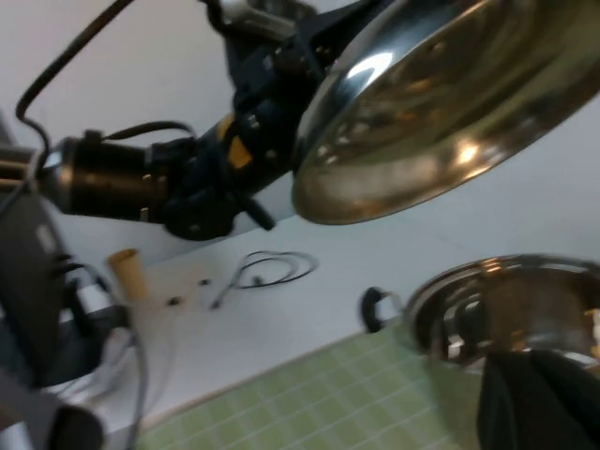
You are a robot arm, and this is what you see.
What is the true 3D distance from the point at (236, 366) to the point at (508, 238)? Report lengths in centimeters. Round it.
48
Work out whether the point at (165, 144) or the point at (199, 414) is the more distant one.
point at (199, 414)
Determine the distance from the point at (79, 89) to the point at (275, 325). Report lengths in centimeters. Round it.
50
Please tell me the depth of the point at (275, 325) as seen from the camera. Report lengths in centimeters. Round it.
85
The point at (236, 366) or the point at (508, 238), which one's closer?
point at (236, 366)
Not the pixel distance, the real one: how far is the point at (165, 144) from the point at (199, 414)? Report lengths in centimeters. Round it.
43
